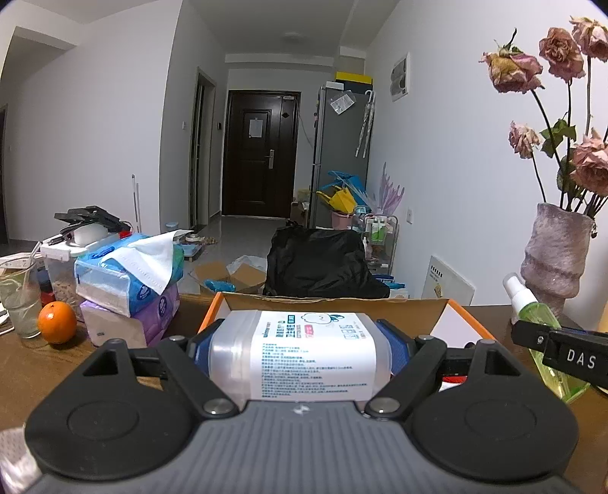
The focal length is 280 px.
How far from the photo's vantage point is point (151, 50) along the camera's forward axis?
1.869 metres

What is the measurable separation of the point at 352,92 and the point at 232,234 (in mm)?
2238

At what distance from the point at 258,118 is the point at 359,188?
266.6 centimetres

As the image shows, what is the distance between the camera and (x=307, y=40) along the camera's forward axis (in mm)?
3063

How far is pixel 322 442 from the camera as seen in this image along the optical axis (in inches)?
1.88

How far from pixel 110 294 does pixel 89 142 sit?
9.357 feet

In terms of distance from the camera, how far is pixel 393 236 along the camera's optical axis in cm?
188.6

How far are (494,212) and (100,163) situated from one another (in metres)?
3.057

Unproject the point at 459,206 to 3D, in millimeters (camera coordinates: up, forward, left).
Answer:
(212, 1146, -714)

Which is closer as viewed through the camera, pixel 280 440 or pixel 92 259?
pixel 280 440

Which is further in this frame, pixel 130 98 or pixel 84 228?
pixel 130 98

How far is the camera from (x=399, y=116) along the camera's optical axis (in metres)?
1.883

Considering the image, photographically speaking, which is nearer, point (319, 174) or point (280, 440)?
point (280, 440)

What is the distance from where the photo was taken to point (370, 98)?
2.547 m

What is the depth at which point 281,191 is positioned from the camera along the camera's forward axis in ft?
14.980

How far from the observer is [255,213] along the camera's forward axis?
465.3 centimetres

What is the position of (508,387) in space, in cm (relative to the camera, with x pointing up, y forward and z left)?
(-3.6, 5.5, -5.5)

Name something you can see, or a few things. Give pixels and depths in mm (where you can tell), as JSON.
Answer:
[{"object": "dark door", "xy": [258, 152], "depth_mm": 4340}, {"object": "wooden table", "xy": [23, 364]}]
